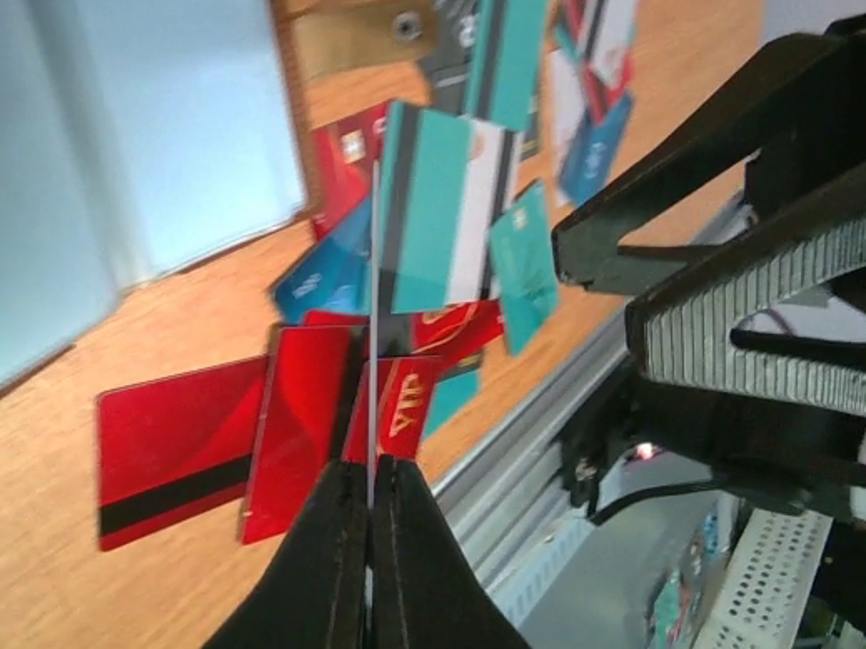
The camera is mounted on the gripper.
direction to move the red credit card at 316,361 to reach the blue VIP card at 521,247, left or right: right
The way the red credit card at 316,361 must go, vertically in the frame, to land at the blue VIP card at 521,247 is up.
